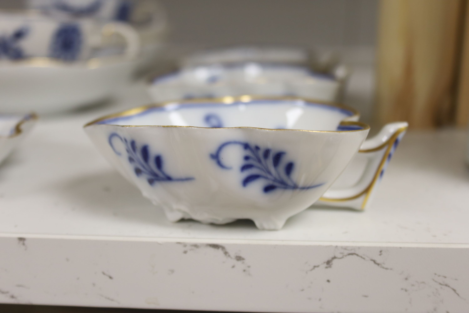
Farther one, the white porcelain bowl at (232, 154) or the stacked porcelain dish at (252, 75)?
stacked porcelain dish

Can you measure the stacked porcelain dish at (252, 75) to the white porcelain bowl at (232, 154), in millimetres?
275

